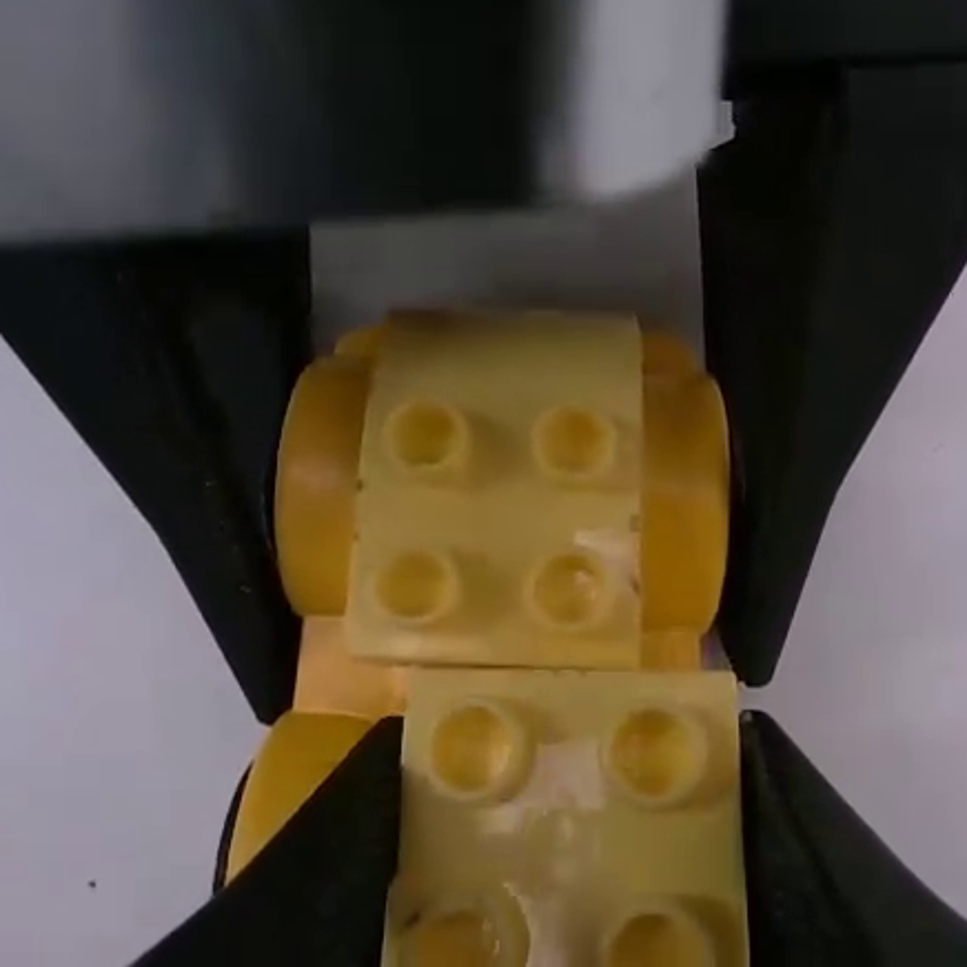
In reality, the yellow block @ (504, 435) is 1.2 in wide.
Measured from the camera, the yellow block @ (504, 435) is 3.7 in away.
